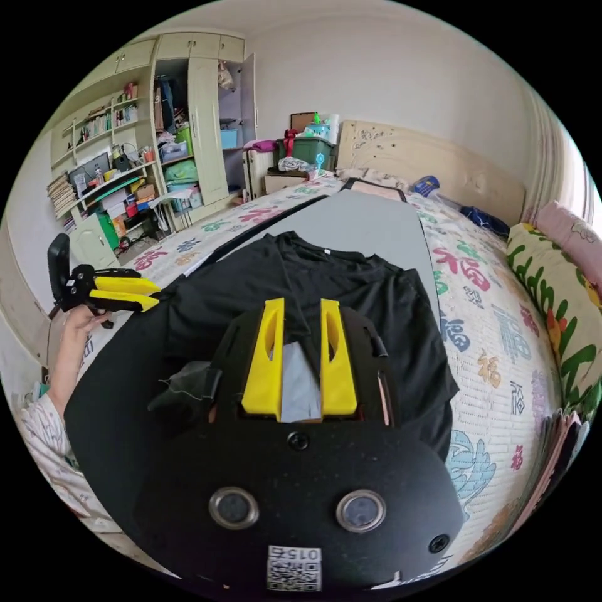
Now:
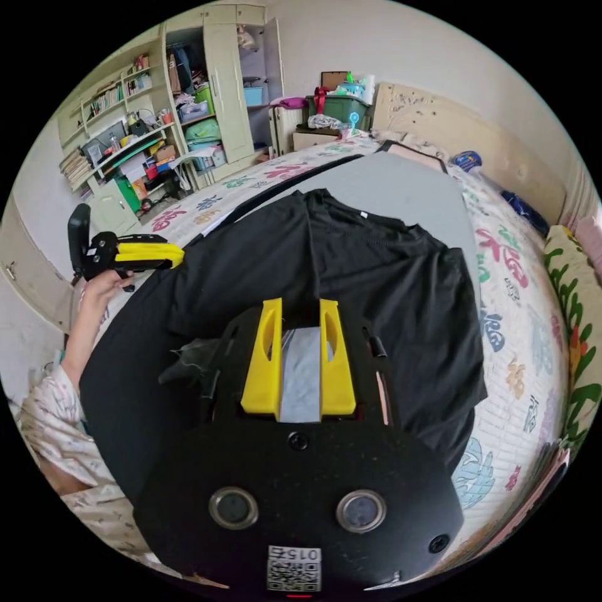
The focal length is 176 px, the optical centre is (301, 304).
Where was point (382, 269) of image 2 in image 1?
[345, 296]
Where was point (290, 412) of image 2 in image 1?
hidden
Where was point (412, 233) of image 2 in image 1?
[370, 263]
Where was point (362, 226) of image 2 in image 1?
[325, 261]
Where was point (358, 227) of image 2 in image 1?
[322, 263]
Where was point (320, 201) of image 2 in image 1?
[289, 242]
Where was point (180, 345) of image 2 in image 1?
[169, 374]
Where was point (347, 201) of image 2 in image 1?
[312, 241]
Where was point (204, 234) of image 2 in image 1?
[186, 275]
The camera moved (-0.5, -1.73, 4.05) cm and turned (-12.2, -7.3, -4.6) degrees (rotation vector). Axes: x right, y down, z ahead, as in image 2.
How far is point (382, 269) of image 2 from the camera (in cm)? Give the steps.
Same point in image 1: (345, 296)
Lens distortion: too large to triangulate
Estimated depth ≈ 27.0 cm
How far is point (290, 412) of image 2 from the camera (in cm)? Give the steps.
Same point in image 1: hidden, so can't triangulate
Estimated depth ≈ 17.9 cm
